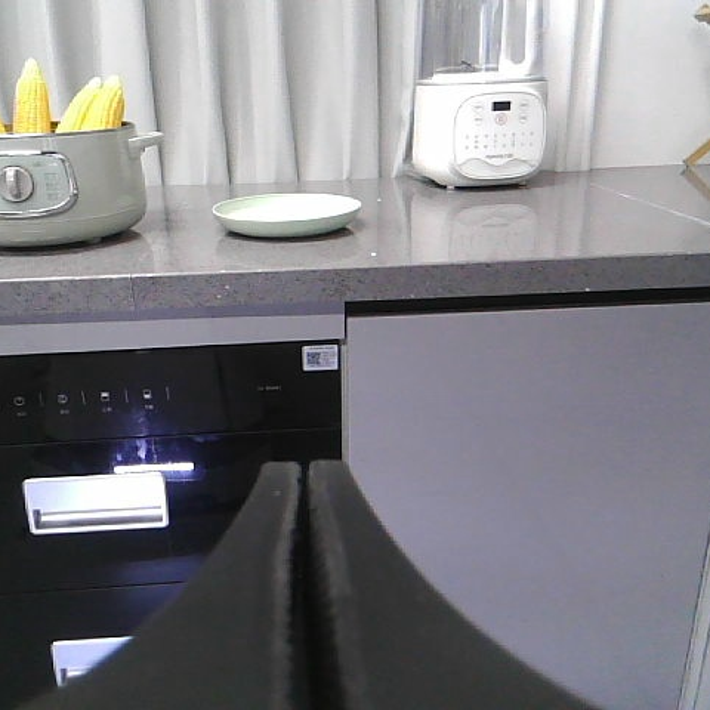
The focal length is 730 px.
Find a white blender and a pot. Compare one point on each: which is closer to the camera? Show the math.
White blender: at (478, 133), depth ≈ 115.3 cm
Pot: at (25, 188), depth ≈ 81.5 cm
Compare the depths: 81.5 < 115.3
Answer: pot
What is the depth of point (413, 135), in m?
1.343
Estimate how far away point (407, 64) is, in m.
1.300
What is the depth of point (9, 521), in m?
0.894
